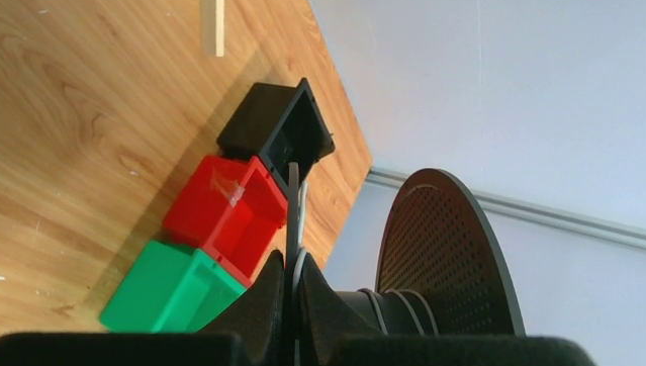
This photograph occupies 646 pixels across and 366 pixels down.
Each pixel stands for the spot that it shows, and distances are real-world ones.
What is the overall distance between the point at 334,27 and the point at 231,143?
0.268 m

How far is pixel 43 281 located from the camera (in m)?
0.379

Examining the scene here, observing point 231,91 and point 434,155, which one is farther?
point 434,155

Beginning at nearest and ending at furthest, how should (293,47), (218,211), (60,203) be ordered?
(60,203) < (218,211) < (293,47)

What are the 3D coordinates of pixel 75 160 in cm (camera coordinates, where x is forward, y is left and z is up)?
(38.2, 22.5, 2.1)

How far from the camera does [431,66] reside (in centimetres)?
65.9

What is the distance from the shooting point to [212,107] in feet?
1.706

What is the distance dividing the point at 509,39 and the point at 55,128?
1.701 ft

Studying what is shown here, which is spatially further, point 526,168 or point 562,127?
point 526,168

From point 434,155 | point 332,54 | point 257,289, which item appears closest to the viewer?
point 257,289

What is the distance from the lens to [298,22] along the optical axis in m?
0.633

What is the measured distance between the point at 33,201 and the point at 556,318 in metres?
0.822

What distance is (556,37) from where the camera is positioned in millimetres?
535

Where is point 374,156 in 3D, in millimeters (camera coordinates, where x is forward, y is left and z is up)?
(974, -111, 58)

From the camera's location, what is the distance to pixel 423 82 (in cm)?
69.8

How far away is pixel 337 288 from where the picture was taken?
36.51 inches

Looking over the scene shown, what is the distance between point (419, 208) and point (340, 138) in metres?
0.620

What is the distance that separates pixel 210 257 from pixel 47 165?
0.177 metres

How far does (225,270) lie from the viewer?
0.481 metres

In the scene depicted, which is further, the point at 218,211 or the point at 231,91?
the point at 231,91

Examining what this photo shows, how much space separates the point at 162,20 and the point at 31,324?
31.6cm

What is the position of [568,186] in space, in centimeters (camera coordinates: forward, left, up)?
(77.9, -42.3, -0.7)

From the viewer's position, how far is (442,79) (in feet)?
2.215
